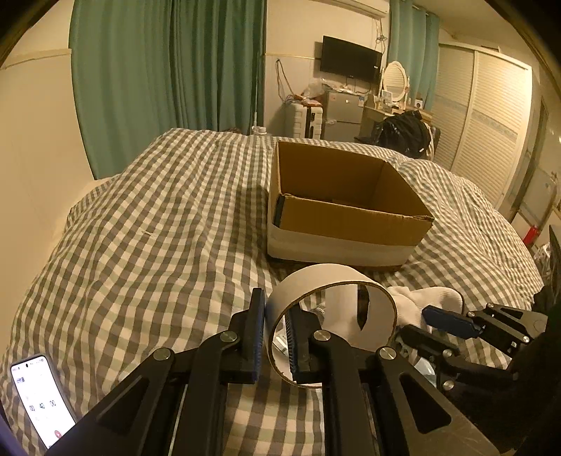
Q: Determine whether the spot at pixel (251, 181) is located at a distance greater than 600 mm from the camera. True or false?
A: false
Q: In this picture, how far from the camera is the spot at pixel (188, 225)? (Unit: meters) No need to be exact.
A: Maybe 0.25 m.
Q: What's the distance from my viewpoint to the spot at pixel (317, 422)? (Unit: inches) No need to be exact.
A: I'd say 5 in.
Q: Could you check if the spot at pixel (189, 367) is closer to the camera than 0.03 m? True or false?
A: false
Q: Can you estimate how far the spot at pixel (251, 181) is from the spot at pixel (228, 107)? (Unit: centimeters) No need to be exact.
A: Estimated: 212 cm.
